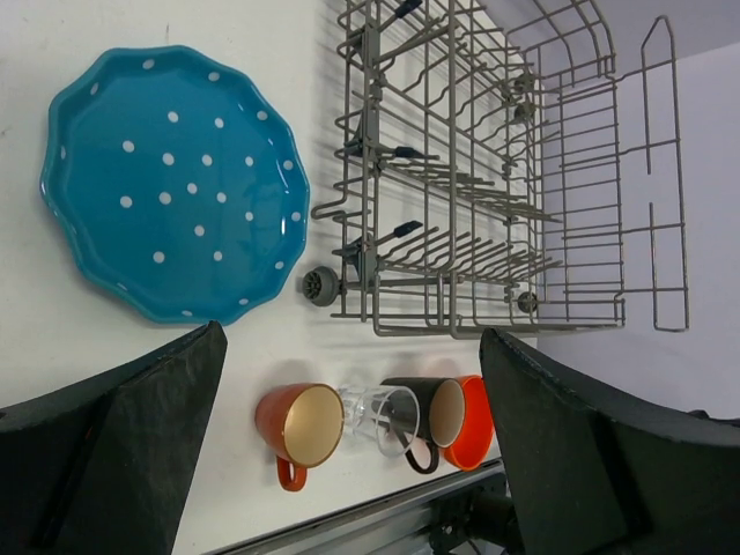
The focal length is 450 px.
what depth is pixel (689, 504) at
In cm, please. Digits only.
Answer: 5.4
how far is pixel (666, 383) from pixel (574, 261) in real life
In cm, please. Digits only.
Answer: 26.3
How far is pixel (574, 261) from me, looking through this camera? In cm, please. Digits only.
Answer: 87.7
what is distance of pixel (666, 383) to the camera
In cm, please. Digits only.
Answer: 75.2
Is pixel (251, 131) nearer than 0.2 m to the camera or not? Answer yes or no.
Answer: No
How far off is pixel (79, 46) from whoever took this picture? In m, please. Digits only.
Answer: 0.283
